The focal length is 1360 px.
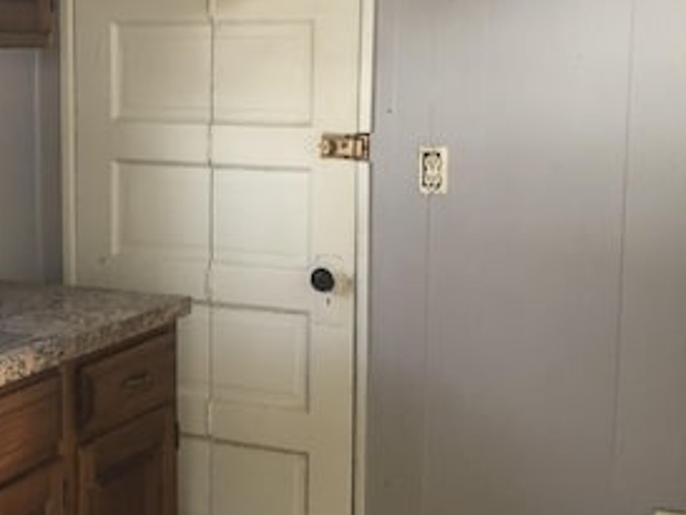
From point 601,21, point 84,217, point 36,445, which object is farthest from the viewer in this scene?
point 84,217

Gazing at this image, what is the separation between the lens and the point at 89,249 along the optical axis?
142 inches

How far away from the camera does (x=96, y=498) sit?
9.07 feet

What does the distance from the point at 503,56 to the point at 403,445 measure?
3.14 ft

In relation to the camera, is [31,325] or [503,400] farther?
[503,400]

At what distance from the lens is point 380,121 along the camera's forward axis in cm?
327

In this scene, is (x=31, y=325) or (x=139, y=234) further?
(x=139, y=234)

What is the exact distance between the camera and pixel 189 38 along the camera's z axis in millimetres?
3422

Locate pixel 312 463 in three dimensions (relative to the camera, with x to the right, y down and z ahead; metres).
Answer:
(-0.08, 0.52, 3.44)

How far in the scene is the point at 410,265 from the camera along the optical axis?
3.29 m

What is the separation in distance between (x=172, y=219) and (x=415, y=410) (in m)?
0.80

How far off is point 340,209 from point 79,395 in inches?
36.8

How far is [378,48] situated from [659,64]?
64 centimetres

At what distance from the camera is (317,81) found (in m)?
3.32

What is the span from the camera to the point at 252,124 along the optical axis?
339 centimetres

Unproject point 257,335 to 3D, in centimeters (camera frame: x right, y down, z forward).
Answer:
(-22, 20, 347)

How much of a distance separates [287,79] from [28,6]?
26.3 inches

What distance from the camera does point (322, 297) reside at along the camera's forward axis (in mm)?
3384

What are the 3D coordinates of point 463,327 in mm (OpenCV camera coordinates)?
(279, 165, 3255)

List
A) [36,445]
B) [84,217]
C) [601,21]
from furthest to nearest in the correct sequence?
[84,217], [601,21], [36,445]

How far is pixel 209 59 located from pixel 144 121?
0.82 ft

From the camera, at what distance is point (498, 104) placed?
3163mm

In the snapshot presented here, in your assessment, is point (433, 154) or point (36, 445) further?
point (433, 154)
